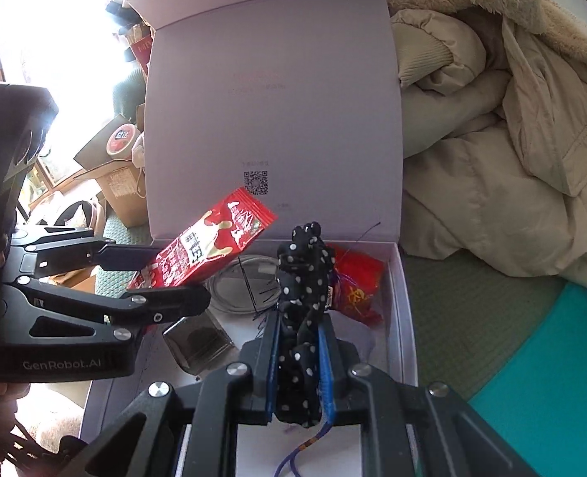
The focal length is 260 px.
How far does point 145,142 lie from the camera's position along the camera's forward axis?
0.204 m

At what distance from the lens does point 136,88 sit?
2.378 ft

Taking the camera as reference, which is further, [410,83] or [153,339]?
[153,339]

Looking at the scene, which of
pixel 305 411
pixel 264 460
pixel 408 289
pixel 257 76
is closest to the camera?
pixel 305 411

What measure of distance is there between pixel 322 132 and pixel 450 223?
15.3cm

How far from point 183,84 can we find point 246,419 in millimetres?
243

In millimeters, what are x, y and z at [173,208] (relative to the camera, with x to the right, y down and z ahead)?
(-110, -29, 216)

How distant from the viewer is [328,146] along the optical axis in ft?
0.601

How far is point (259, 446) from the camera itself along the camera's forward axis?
0.475 ft

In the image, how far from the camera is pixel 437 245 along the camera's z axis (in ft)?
0.780

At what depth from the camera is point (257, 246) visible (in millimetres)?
217

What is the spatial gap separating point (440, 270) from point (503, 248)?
78 mm

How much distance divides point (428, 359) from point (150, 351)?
0.257m

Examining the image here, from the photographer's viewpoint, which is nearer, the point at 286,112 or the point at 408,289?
the point at 286,112

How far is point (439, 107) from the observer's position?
18.0cm

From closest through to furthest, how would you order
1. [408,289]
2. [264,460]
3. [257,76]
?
1. [264,460]
2. [257,76]
3. [408,289]

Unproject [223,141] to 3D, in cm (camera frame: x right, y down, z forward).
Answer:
(-5.7, -8.0, 19.3)

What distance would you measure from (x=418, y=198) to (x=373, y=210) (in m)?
0.072

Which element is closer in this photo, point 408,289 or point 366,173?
point 366,173

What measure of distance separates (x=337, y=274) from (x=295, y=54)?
0.594 ft

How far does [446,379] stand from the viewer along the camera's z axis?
0.537 ft

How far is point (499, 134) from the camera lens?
18.7 centimetres

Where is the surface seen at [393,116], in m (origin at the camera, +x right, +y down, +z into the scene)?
(0.075, -0.094, 0.169)
